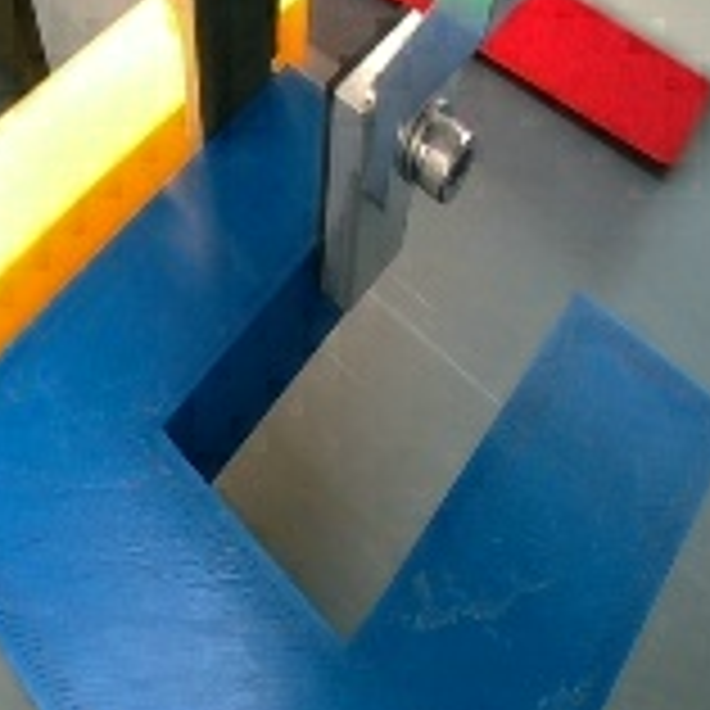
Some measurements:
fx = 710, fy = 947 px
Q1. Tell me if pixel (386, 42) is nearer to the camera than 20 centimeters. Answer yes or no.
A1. Yes.

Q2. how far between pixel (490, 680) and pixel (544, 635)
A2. About 1.0 centimeters, straight-line.

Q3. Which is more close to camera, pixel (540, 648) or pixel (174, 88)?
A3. pixel (540, 648)

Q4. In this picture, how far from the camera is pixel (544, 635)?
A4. Depth: 11.4 centimeters.

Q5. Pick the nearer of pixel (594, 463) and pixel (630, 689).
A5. pixel (594, 463)

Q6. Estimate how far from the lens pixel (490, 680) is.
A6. Roughly 11.1 centimeters.

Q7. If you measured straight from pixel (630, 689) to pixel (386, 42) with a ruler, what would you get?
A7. The distance is about 13.7 centimeters.

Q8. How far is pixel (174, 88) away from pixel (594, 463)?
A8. They're about 15.1 centimeters apart.

